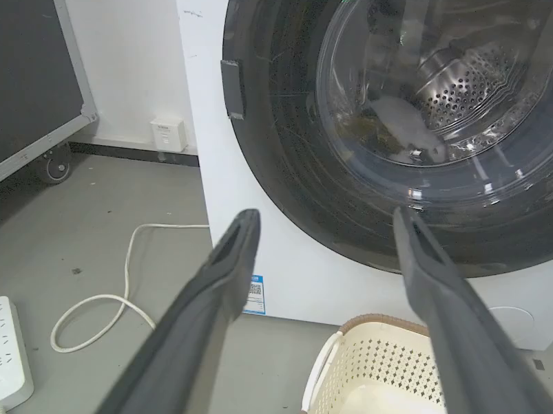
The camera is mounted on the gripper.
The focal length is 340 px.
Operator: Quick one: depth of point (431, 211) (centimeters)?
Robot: Roughly 40.7 cm
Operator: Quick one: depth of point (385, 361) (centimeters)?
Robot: Roughly 53.6 cm
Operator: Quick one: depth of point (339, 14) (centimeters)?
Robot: Roughly 34.1 cm
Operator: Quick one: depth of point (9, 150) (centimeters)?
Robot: Roughly 90.8 cm
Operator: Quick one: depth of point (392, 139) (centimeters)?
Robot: Roughly 42.3 cm
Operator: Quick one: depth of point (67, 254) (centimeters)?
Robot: Roughly 88.1 cm
